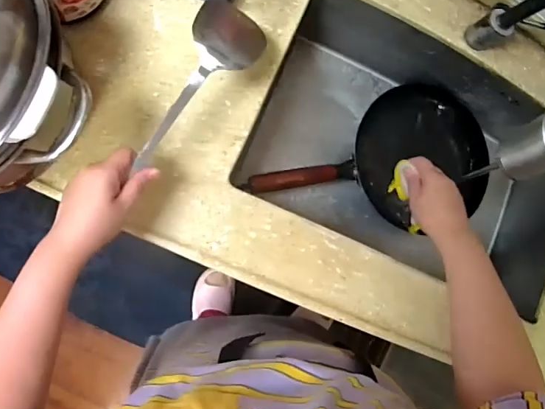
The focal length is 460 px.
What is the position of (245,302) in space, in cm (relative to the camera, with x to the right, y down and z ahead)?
(-9.1, 33.8, 155.2)

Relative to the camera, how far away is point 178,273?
1.34m

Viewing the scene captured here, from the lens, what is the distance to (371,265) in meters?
0.63

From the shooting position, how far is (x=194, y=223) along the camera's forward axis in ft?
1.96

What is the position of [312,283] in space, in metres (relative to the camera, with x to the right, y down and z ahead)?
(0.055, 0.106, 0.612)

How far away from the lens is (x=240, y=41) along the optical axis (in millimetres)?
541

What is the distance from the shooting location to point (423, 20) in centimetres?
65.6

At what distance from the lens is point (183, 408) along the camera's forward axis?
0.29m

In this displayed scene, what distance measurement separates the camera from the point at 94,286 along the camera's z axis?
4.106ft

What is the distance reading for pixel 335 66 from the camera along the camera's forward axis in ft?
2.85

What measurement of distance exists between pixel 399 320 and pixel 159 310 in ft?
2.98

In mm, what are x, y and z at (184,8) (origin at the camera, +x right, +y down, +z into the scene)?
(-121, -280, 599)

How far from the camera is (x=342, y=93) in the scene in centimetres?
86.3
